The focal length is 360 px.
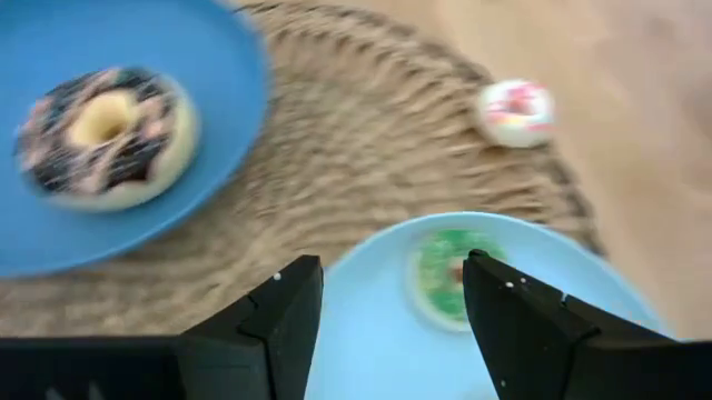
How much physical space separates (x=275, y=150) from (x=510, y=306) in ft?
0.567

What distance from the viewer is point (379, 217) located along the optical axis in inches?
8.03

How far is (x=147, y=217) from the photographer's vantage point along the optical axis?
0.184 meters

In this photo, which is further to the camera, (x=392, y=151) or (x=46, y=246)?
(x=392, y=151)

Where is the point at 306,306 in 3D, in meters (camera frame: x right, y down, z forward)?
(-0.012, 0.023, 0.083)

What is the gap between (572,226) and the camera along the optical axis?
0.208 m

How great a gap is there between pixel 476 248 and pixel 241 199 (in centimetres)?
12.9

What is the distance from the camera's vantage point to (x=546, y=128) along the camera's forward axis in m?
0.217

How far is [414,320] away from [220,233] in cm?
11.1

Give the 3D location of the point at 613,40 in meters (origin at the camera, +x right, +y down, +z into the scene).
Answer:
(0.200, -0.129, 0.283)

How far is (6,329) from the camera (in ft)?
0.563

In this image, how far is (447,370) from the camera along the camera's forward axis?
169 millimetres

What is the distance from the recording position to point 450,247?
17.8 centimetres

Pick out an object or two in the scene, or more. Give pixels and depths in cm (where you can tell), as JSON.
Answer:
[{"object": "green-iced ring", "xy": [446, 276]}, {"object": "pale blue round plate", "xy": [367, 332], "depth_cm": 17.3}]

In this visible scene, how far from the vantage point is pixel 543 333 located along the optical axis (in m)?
0.067

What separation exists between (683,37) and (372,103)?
26.4 centimetres

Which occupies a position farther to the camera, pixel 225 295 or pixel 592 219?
pixel 592 219

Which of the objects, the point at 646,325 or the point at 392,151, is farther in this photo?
the point at 392,151
